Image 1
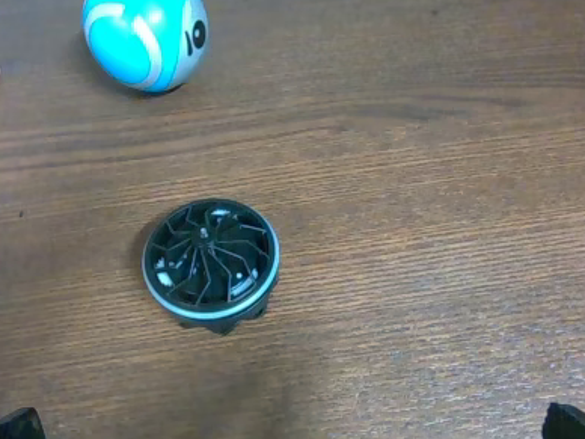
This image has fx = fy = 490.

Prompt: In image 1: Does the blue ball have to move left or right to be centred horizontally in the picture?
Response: right

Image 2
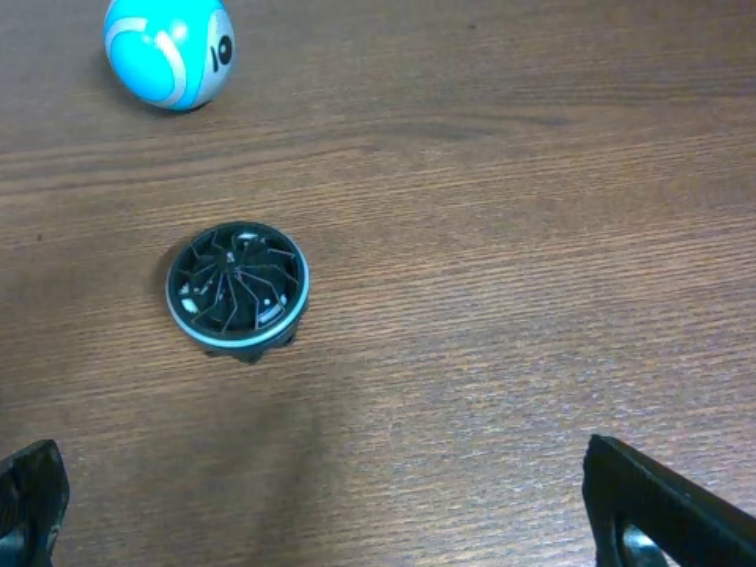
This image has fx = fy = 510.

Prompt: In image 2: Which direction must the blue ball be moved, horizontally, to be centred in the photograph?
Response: right

